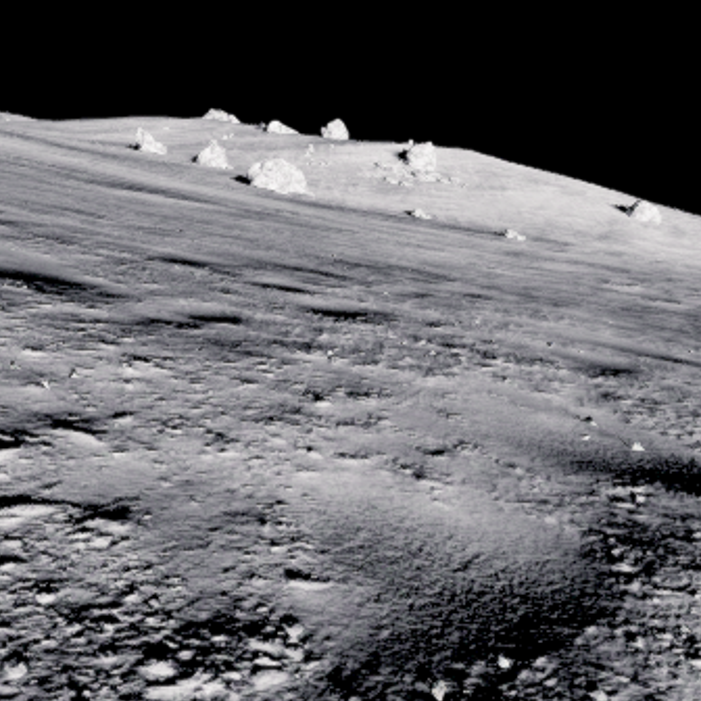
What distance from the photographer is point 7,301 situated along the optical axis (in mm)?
3712

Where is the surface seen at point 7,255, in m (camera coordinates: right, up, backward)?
(-2.58, 0.76, -5.15)

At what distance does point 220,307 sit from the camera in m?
4.71

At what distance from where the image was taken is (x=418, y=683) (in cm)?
135

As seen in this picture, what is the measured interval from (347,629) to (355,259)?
33.6 feet

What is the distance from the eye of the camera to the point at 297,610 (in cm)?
151

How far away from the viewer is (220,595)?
1512mm

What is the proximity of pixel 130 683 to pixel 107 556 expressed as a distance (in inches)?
15.8

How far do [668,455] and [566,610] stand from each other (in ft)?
5.83

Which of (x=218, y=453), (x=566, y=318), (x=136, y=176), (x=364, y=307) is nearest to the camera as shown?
(x=218, y=453)

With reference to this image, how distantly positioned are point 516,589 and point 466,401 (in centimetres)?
175

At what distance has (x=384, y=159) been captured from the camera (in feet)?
228

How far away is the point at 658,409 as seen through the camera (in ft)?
13.5

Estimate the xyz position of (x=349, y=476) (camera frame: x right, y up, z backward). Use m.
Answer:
(0.00, -0.39, -2.25)

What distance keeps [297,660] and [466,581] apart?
1.80ft

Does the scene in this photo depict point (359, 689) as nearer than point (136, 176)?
Yes

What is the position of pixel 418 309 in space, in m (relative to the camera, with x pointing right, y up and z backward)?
(0.69, 0.44, -6.61)

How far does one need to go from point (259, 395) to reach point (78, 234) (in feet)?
17.1

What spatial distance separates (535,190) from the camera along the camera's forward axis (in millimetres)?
68419

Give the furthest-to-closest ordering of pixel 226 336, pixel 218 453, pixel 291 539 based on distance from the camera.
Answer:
pixel 226 336, pixel 218 453, pixel 291 539

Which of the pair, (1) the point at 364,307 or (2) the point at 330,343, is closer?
(2) the point at 330,343

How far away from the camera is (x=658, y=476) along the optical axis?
2.83m

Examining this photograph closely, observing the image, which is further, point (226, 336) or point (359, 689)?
point (226, 336)
